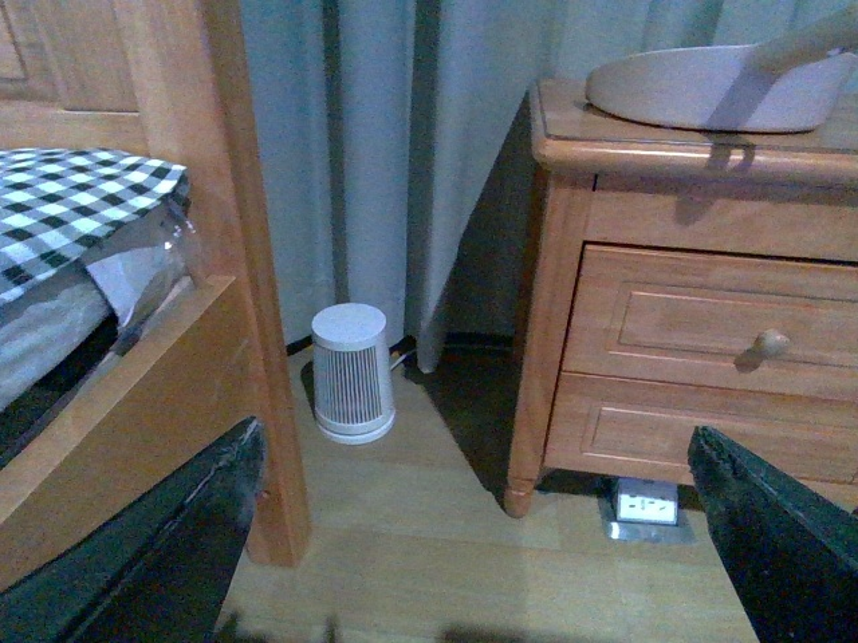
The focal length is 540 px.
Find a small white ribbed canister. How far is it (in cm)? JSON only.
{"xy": [353, 369], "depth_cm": 80.2}
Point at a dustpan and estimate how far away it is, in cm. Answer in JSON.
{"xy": [712, 87], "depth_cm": 43.4}
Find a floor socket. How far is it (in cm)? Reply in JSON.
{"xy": [642, 507], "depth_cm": 67.9}
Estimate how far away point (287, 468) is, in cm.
56.2
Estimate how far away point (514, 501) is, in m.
0.684
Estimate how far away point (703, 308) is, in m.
0.488
